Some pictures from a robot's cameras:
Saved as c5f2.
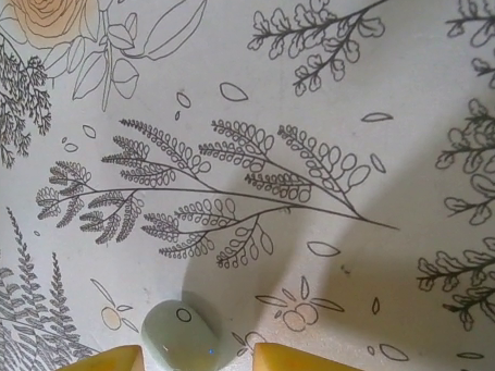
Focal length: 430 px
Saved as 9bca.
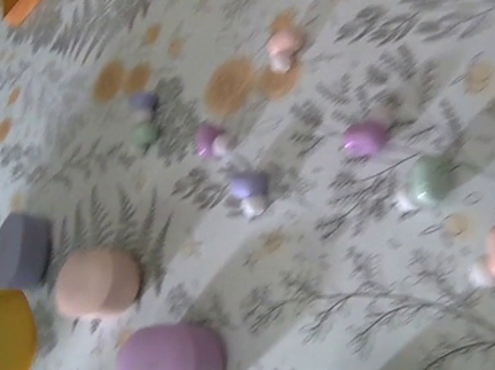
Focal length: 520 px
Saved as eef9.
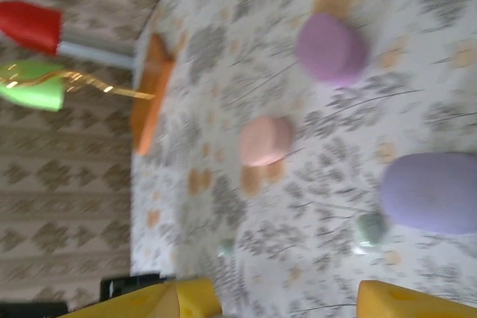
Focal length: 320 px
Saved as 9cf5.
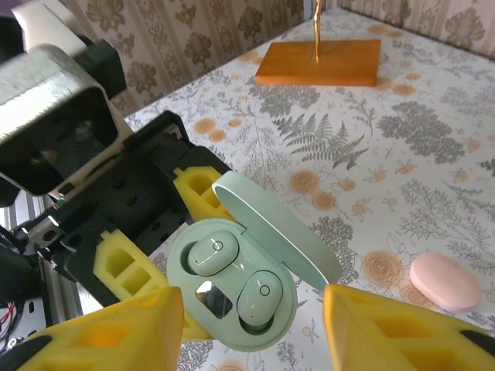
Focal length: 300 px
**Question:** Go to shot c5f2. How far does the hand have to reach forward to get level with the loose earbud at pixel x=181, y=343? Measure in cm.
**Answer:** 0.7 cm.

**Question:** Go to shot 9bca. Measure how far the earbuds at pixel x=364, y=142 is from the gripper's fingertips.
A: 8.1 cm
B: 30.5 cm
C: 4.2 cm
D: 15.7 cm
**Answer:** D

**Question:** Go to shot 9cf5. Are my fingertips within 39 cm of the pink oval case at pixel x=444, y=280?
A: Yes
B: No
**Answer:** A

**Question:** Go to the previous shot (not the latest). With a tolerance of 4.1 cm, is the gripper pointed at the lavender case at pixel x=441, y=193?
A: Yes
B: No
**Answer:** B

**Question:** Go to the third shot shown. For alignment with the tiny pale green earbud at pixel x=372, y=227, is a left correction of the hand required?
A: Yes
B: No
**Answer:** B

